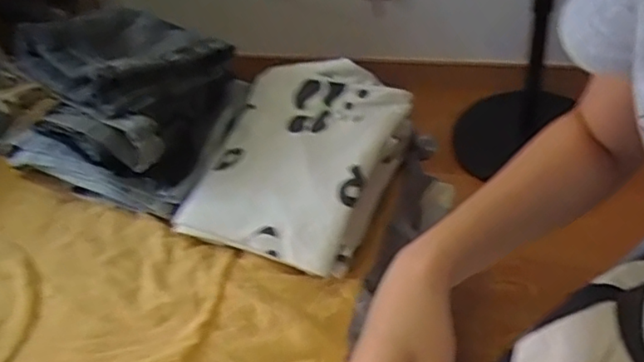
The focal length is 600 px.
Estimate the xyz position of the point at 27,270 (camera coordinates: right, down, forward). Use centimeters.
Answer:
(-34.3, 10.5, 69.2)

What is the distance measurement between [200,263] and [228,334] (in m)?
0.10

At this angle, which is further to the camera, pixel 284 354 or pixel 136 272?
pixel 136 272

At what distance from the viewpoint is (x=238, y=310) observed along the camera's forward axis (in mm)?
619

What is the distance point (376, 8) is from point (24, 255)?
1.09 m

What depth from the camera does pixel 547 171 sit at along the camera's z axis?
0.43 m

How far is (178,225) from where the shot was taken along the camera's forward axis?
0.69m

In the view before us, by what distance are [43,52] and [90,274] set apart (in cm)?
25.7

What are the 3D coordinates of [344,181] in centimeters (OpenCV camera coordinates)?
(2.4, 0.1, 64.5)

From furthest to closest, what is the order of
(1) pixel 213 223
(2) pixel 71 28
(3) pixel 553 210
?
(2) pixel 71 28 > (1) pixel 213 223 > (3) pixel 553 210

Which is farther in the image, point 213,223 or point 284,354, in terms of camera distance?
point 213,223

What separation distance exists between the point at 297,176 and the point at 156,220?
19.4 centimetres

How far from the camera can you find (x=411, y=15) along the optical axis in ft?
5.48

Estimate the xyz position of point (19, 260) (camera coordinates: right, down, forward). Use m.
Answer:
(-0.362, 0.095, 0.712)

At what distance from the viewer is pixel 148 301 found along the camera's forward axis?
2.104ft

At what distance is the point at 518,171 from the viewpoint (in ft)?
1.46

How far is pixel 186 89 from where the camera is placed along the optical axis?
710mm

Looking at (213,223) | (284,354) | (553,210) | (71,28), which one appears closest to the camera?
(553,210)

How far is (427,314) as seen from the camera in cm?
34.7

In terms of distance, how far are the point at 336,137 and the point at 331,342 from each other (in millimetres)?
229

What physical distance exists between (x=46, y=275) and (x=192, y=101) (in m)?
0.26

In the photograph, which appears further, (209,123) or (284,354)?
(209,123)

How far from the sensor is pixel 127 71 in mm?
657
